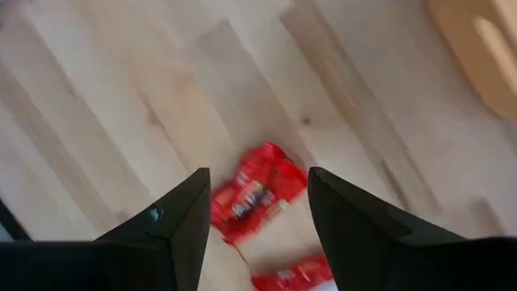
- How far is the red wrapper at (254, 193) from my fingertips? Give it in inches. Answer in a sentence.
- The distance from the fingertips to the red wrapper at (254, 193) is 4.1 in.
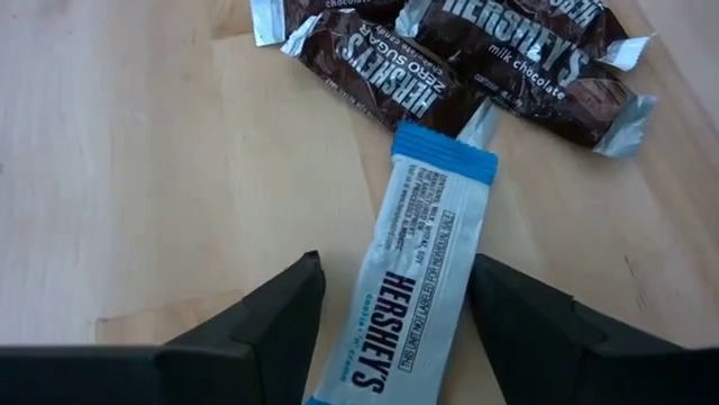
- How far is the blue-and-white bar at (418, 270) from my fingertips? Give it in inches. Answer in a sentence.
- The distance from the fingertips to the blue-and-white bar at (418, 270) is 0.4 in.
